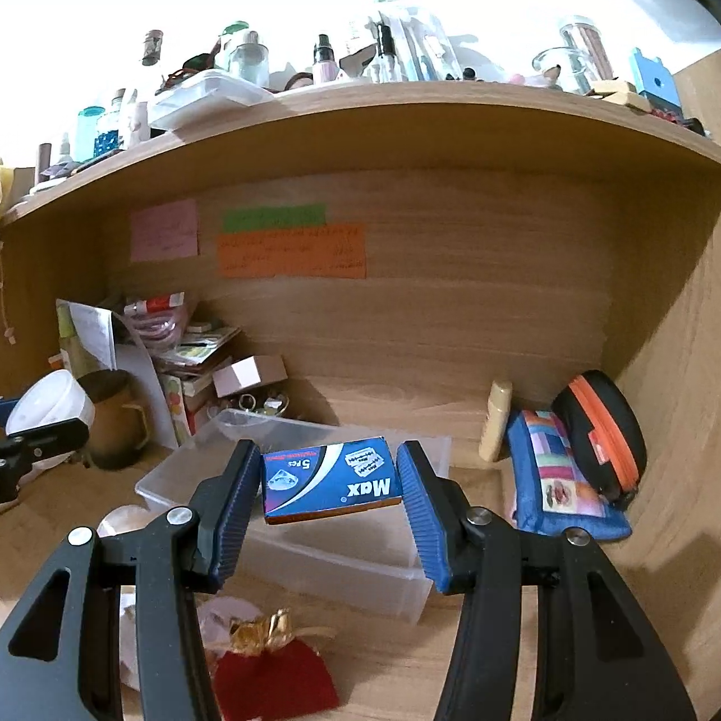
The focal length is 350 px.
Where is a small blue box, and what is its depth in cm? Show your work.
Position in the image: (336, 478)
Endpoints: (263, 490), (395, 470)
Size in pixels = √((395 − 263)² + (490 − 470)²) = 134 px
Physical size ≈ 4.6 cm
Depth = focal length × physical size / size in pixels = 350 × 4.6 / 134 = 12.0 cm
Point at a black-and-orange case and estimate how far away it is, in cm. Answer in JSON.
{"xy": [598, 418], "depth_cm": 24.8}
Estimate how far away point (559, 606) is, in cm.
4.8
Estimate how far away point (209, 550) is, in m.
0.069
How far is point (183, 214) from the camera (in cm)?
44.1
